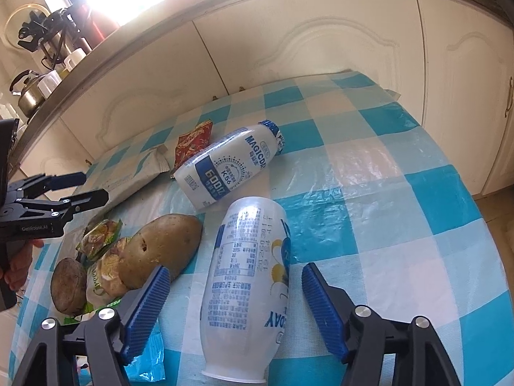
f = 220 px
Stretching a string straight from the camera to each, which of the red snack wrapper or the white plastic bottle located at [211, 174] needs more string? The red snack wrapper
In a depth visualization where nearer surfaces are drawn brighter, which would appear darker, the white plastic bottle located at [211, 174] or the red snack wrapper? The red snack wrapper
